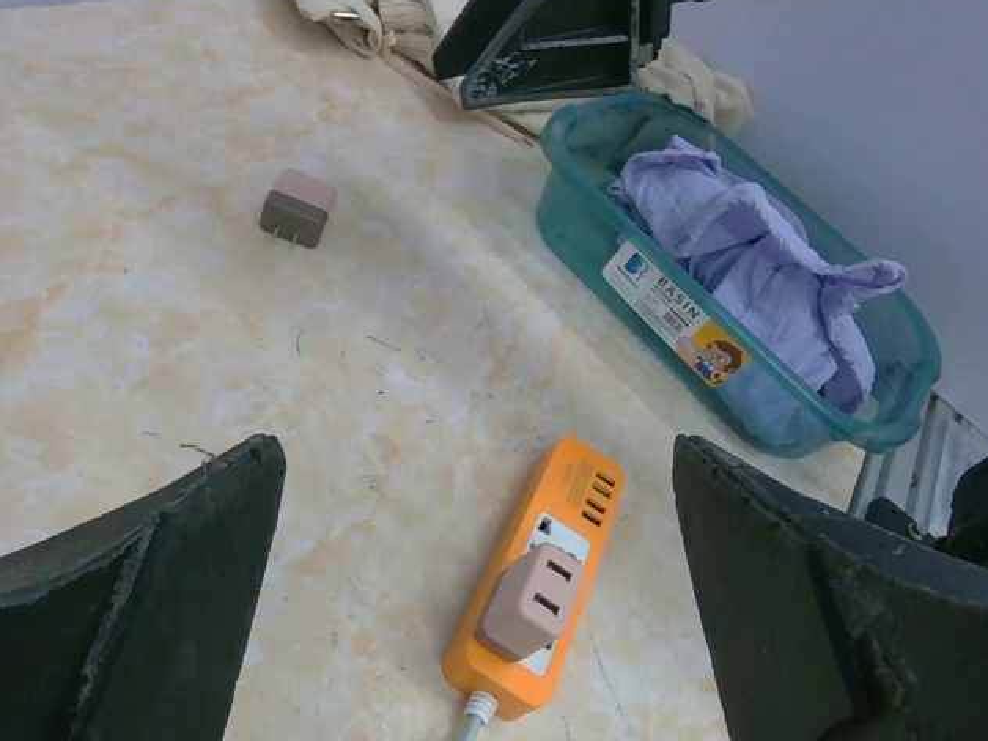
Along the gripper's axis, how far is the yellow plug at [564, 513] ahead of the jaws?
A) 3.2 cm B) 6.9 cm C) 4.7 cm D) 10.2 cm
D
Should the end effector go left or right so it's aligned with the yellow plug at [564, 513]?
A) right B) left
A
